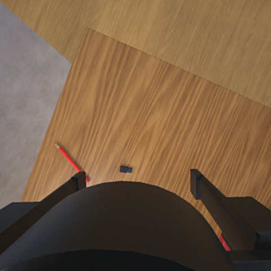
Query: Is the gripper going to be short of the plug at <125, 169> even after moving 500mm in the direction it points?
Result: no
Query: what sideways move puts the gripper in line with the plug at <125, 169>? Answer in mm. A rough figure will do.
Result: left: 42mm
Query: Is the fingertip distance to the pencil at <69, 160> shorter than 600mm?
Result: yes
